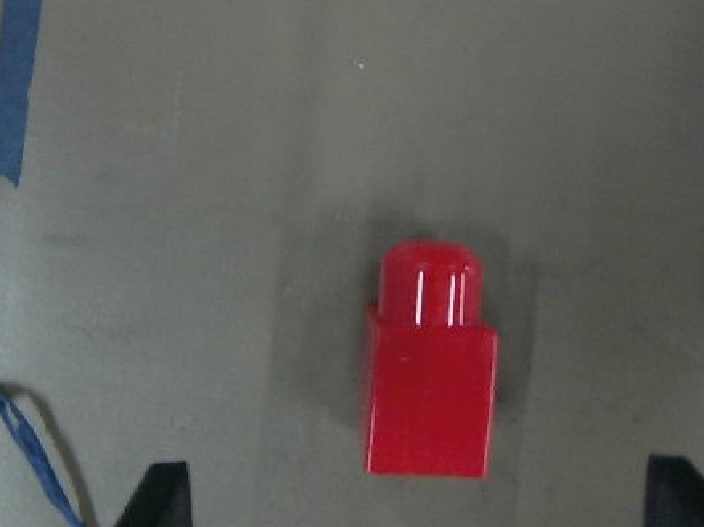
**Question:** How far should the hand move laterally to line up with the red block seen at column 431, row 347? [inches]
**Answer:** right: 0.2 in

**Question:** how much further does the gripper need to advance to be level with the red block seen at column 431, row 347
[inches]
**Answer:** approximately 0.6 in

**Question:** Relative to the claw's center line in the wrist camera, how far up or down is the red block seen at column 431, row 347? [inches]
**Answer:** up: 0.9 in

